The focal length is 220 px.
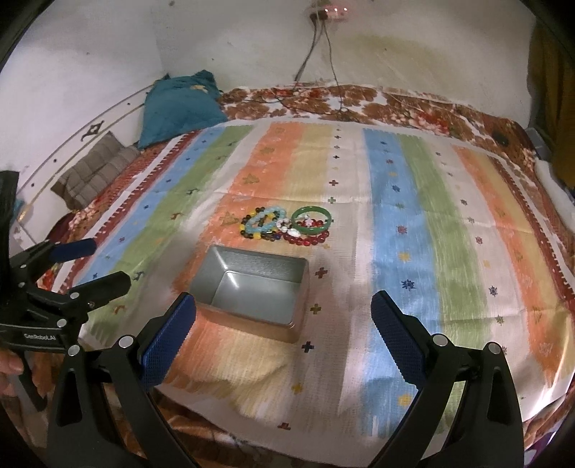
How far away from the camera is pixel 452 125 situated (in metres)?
0.637

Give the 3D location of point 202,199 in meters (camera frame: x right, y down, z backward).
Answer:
(-0.195, -0.083, -0.481)

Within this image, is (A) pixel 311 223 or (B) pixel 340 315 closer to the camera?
(B) pixel 340 315

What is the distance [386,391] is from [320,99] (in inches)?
39.04

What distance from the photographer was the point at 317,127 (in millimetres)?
671

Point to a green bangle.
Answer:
(311,218)

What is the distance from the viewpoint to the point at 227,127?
0.754 metres

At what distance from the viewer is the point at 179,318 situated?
8.7 centimetres

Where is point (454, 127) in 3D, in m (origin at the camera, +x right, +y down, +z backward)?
(0.691, -0.446, -0.634)

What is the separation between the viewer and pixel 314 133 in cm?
64.3

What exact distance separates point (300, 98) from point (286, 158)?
0.486 m

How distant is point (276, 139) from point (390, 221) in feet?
1.420

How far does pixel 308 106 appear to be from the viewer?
0.790m

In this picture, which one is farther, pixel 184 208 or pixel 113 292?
pixel 184 208

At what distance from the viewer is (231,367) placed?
0.246 metres

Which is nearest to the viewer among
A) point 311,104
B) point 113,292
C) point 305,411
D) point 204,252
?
point 113,292

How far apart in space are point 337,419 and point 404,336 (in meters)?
0.195

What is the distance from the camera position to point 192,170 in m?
0.586
